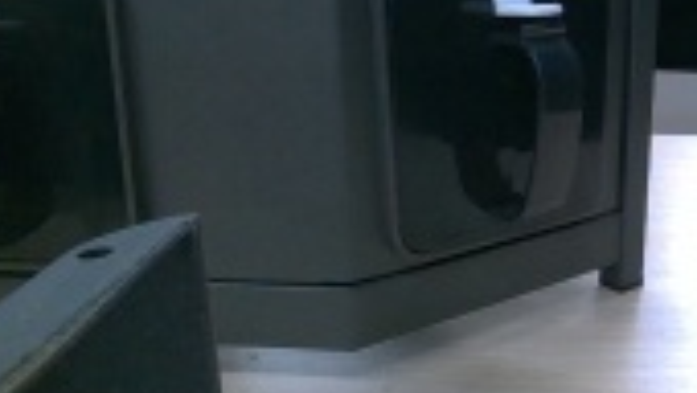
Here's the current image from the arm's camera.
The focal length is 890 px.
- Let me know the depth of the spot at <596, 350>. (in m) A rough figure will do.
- It's 0.24 metres away.
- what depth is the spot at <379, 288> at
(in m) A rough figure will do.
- About 0.22 metres.
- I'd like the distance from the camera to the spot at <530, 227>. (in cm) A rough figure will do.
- 24 centimetres from the camera.
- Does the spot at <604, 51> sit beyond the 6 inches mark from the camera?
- yes
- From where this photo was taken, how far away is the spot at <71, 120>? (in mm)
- Maybe 231 millimetres.
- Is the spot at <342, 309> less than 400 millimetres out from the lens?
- yes
